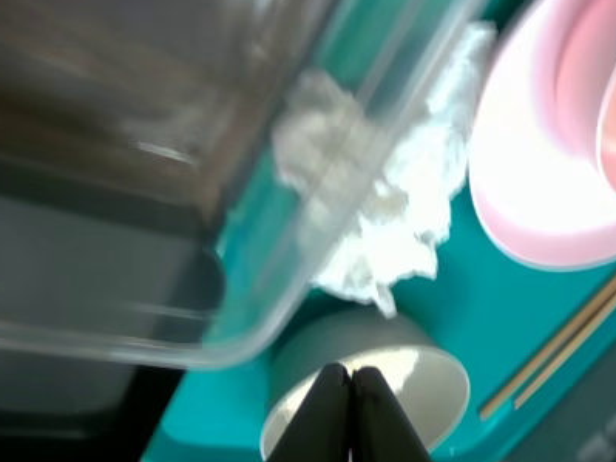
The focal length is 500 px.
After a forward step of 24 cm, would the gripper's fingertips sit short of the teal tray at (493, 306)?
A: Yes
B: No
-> B
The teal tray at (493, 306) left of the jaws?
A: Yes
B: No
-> B
